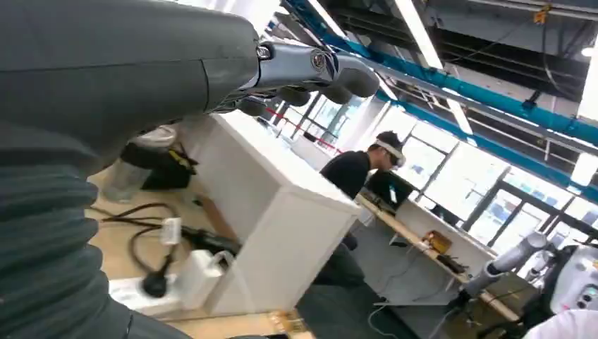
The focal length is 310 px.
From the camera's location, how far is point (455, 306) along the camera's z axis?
1925 mm

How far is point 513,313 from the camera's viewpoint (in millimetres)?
2050

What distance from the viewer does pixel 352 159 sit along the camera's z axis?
1915 millimetres
